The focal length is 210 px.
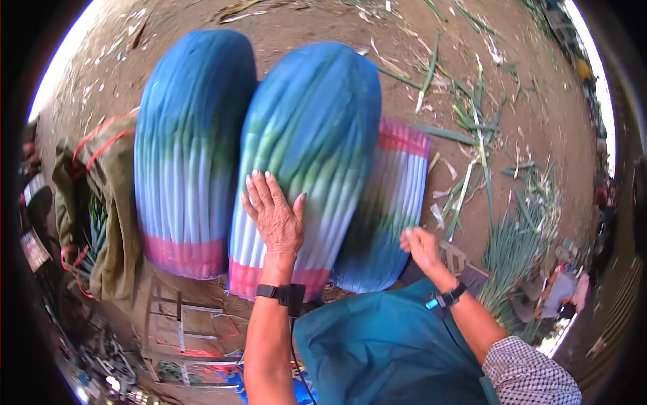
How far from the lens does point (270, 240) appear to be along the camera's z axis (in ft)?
1.26

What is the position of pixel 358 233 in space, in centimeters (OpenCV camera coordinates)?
(8.6, 8.0, 69.0)

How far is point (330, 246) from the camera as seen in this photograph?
48.8cm

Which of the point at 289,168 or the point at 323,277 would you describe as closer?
the point at 289,168

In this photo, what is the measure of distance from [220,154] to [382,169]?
0.50m

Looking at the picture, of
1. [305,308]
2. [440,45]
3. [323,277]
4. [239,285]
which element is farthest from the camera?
[440,45]

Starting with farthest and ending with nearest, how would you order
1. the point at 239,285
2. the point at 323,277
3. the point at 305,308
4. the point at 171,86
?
the point at 305,308, the point at 323,277, the point at 239,285, the point at 171,86

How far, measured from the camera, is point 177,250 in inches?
15.71

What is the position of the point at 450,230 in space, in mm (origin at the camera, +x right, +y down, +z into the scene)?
(672, 120, 1047)

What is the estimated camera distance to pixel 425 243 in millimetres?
425

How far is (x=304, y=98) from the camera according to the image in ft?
1.14

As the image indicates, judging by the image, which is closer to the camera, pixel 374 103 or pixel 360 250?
pixel 374 103

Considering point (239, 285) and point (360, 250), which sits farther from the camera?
point (360, 250)

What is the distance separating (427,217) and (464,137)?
1.613 feet

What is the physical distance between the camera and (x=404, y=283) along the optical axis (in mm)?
739

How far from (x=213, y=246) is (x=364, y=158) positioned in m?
0.42

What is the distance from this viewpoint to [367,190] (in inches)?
26.98

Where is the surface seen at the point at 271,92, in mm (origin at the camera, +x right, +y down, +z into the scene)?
(-122, -230, 350)

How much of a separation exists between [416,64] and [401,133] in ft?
1.59

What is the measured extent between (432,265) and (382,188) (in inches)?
13.64

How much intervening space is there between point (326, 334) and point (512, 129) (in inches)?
68.76

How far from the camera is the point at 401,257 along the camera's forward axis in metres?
0.72

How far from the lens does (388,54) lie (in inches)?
29.47
